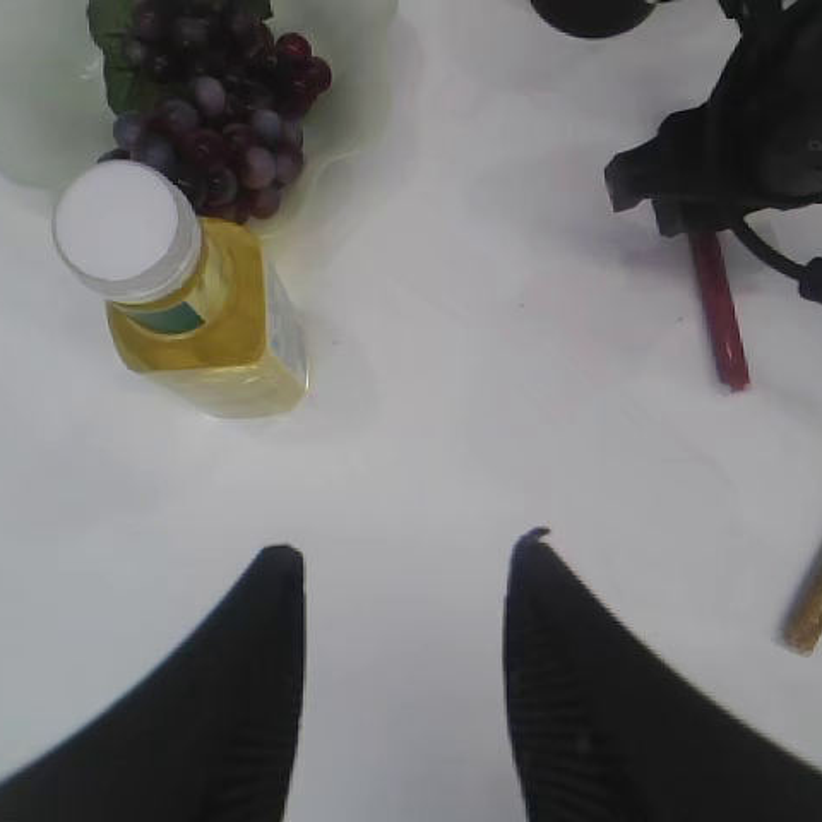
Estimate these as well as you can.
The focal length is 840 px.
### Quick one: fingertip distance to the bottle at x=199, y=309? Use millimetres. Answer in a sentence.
Right now, the bottle at x=199, y=309 is 190 millimetres from the gripper tips.

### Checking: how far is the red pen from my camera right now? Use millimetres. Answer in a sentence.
From where the picture was taken, the red pen is about 438 millimetres away.

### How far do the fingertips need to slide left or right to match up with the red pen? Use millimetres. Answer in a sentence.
The lateral shift required before the jaws line up with the red pen is 161 millimetres right.

